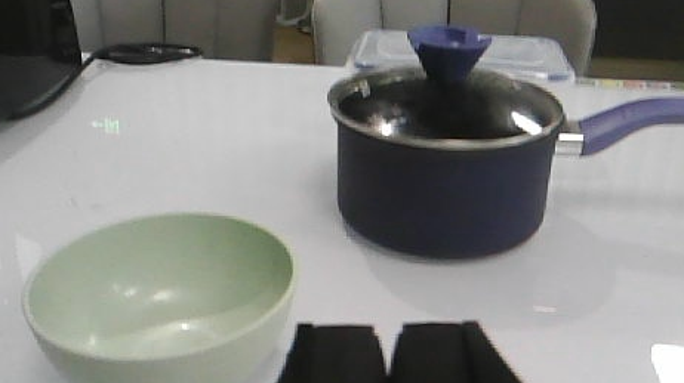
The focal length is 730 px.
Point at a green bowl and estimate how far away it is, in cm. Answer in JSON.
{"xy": [157, 309], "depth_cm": 45.8}
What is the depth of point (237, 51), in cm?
149.9
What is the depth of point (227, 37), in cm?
150.3
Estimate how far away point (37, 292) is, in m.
0.374
